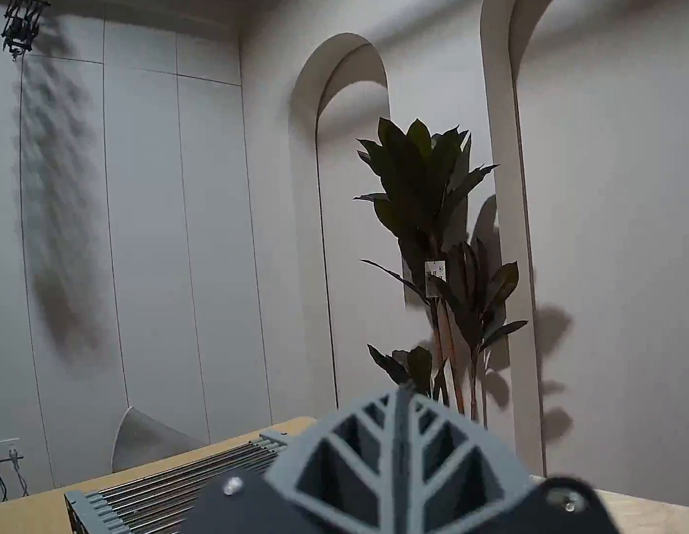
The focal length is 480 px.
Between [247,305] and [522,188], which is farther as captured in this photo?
[247,305]

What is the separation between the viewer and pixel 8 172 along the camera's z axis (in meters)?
2.126

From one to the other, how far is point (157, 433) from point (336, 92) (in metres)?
2.012

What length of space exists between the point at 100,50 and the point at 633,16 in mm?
2487

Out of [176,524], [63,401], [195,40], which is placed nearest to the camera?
[176,524]

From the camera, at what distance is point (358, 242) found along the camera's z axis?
2467mm

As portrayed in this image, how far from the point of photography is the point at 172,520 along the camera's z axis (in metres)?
0.370

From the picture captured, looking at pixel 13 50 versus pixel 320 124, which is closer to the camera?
pixel 13 50

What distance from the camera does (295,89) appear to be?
8.411ft

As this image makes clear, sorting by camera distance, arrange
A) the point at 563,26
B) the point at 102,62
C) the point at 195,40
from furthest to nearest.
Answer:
1. the point at 195,40
2. the point at 102,62
3. the point at 563,26

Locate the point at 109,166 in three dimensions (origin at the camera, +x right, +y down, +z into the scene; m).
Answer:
(-1.203, -0.508, 2.411)

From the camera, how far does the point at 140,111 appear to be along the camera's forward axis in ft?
8.284

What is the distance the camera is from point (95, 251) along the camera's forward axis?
2339 mm

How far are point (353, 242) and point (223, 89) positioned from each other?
1259 mm

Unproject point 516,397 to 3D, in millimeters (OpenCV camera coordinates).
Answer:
(603, 466, 1605)

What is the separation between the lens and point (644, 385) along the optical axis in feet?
4.584

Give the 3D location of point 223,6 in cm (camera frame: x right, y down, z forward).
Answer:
(-77.3, -161.2, 286.1)

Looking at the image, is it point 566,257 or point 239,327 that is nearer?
point 566,257

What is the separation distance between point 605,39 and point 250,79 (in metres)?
2.061

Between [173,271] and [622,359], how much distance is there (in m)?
2.164

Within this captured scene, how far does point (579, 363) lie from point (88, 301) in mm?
2199

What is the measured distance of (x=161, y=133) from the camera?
2588mm

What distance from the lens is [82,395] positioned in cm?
224.4
